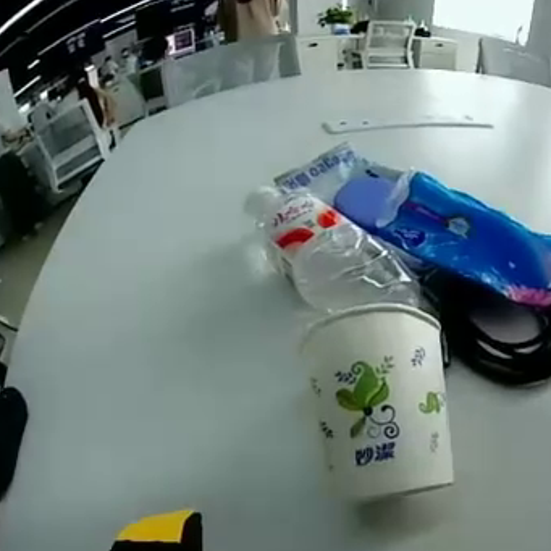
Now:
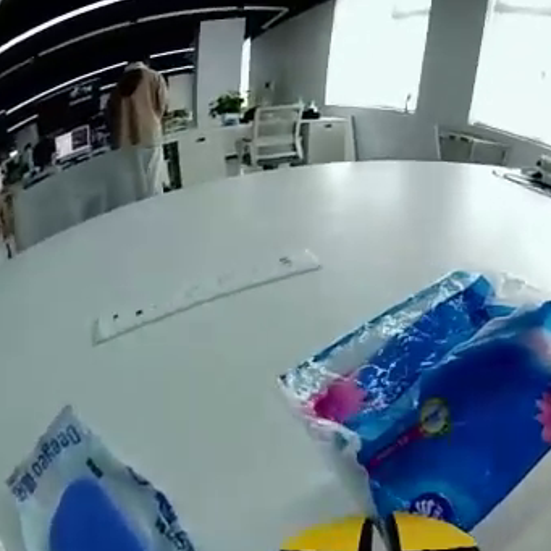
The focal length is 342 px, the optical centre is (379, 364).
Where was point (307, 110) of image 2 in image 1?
[419, 28]
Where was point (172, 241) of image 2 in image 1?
[362, 96]
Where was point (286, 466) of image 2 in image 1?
[504, 194]
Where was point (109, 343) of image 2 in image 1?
[342, 134]
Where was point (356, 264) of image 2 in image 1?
[515, 131]
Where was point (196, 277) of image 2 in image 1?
[401, 114]
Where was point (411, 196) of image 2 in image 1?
[540, 105]
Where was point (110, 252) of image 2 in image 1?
[301, 98]
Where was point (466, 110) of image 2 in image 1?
out of view
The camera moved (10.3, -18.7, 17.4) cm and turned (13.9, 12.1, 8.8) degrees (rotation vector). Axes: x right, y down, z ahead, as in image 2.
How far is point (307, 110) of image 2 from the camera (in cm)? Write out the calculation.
Match in image 1: (419, 28)
Lens distortion: too large to triangulate
Depth ≈ 253.0 cm
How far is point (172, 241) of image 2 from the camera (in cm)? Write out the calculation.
Match in image 1: (362, 96)
Lens distortion: too large to triangulate
Depth ≈ 45.4 cm
